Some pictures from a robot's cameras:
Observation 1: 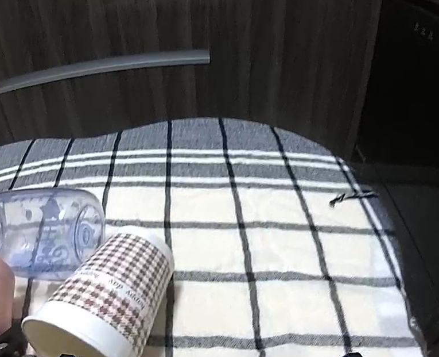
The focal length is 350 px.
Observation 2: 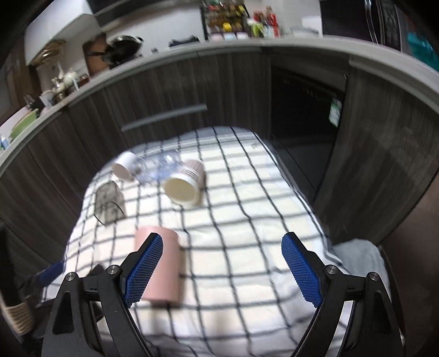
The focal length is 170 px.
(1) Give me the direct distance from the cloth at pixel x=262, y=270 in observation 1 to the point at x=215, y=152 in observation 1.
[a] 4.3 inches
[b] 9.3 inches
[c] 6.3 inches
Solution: [c] 6.3 inches
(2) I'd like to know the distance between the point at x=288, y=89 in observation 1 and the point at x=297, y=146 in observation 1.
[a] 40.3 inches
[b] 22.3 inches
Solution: [b] 22.3 inches
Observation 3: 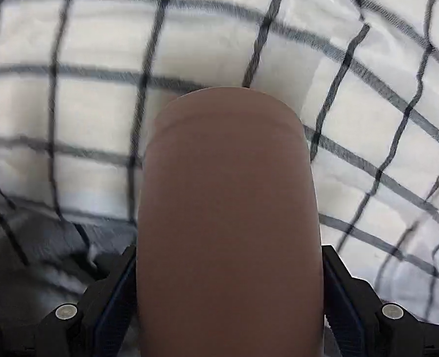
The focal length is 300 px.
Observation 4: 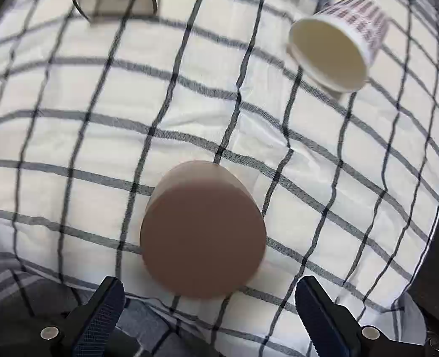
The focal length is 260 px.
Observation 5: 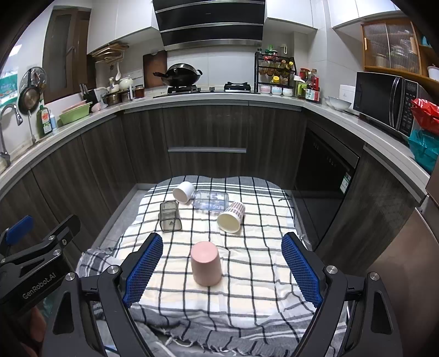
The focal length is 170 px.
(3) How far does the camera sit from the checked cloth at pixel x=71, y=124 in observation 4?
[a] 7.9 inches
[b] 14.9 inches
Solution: [a] 7.9 inches
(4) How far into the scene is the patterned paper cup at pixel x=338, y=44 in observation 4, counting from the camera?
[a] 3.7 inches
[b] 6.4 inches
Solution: [b] 6.4 inches
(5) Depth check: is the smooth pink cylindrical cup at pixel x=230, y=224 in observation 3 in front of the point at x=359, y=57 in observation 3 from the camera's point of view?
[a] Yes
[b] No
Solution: [a] Yes
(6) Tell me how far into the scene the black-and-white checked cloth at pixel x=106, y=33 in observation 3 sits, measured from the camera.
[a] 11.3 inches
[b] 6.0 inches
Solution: [b] 6.0 inches
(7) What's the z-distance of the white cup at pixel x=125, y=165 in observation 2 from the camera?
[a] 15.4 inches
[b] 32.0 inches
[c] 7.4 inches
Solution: [a] 15.4 inches
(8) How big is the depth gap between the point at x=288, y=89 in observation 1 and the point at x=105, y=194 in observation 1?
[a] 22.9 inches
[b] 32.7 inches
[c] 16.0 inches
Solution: [a] 22.9 inches
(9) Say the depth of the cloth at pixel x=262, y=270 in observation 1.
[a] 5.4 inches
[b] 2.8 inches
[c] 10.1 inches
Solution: [c] 10.1 inches
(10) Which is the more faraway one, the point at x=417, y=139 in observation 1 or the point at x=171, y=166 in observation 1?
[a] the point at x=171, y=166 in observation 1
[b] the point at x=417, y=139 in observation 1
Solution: [b] the point at x=417, y=139 in observation 1
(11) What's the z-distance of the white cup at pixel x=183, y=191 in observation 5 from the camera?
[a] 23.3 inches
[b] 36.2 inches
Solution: [a] 23.3 inches
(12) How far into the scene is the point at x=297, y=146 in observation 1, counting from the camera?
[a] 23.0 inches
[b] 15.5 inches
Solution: [b] 15.5 inches
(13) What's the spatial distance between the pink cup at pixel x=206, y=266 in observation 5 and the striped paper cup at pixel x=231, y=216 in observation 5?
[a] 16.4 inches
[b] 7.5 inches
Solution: [b] 7.5 inches
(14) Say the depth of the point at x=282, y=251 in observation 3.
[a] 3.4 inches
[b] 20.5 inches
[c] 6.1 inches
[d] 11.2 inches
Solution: [a] 3.4 inches
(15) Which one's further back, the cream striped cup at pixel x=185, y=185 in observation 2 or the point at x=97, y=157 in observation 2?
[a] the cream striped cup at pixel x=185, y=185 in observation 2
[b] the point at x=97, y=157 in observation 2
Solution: [b] the point at x=97, y=157 in observation 2
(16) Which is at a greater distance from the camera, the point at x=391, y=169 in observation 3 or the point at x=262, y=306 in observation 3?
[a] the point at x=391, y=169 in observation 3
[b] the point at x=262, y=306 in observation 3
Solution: [a] the point at x=391, y=169 in observation 3
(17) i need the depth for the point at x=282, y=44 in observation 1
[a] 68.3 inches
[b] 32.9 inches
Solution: [b] 32.9 inches
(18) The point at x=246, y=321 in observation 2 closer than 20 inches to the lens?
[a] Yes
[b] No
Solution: [a] Yes
